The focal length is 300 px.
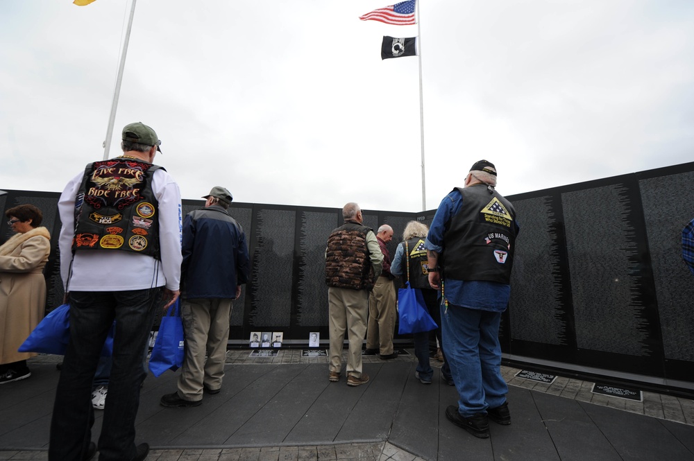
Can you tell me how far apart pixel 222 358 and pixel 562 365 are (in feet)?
12.6

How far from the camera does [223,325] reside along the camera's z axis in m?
2.94

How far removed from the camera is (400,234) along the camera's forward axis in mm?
5332

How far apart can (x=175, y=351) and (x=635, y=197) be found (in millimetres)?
4872

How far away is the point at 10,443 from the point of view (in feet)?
6.56

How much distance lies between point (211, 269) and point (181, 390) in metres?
1.07

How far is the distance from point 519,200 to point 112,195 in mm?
4494

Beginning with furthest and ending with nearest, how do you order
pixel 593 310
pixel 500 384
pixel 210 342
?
pixel 593 310
pixel 210 342
pixel 500 384

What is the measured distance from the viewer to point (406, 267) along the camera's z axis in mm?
3588

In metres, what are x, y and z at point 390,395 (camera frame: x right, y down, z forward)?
(0.42, 1.58, 2.91)

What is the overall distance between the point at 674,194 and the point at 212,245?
4.71 metres

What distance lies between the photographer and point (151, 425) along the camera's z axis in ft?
7.44

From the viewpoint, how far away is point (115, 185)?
1.71 meters

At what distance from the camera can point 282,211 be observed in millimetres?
5016

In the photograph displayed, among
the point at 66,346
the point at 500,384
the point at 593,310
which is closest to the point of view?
the point at 66,346

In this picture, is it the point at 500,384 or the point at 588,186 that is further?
the point at 588,186

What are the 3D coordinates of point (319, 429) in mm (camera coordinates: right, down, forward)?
(-202, 1470, 2236)

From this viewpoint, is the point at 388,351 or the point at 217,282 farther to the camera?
the point at 388,351

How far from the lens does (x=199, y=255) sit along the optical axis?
2.78m

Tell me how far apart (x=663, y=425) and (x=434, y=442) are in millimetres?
1881

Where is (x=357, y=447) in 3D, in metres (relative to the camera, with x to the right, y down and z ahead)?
(0.07, 1.44, 2.01)

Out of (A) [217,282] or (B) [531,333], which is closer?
(A) [217,282]

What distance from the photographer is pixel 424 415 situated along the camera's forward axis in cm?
248
